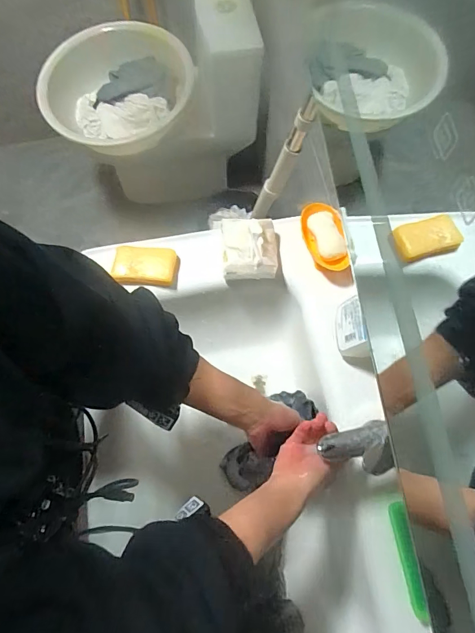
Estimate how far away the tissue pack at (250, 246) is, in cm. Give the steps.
Edge pixels: (250, 219), (250, 279)
True size ~ 10.2 cm
Size in the image = 279 - 219 = 60 px
Focal length ~ 390 px
Depth = focal length * true size / size in the image = 390 * 10.2 / 60 = 66.3 cm
